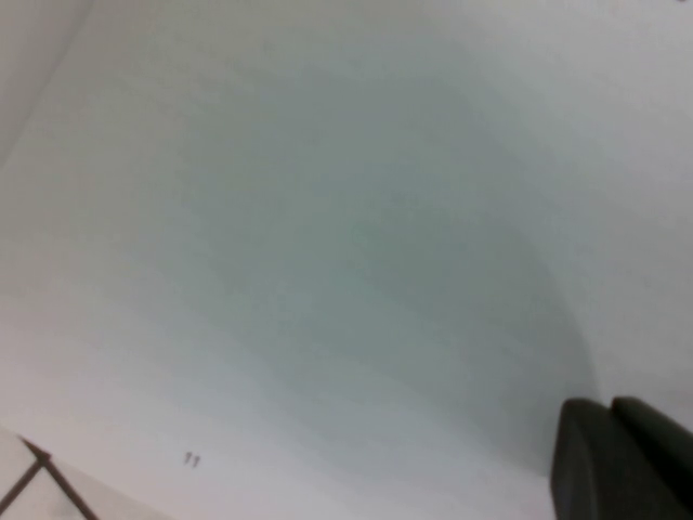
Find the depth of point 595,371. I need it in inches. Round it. 5 in.
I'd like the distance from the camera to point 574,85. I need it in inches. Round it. 5 in.
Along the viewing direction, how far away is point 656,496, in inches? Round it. 3 in.
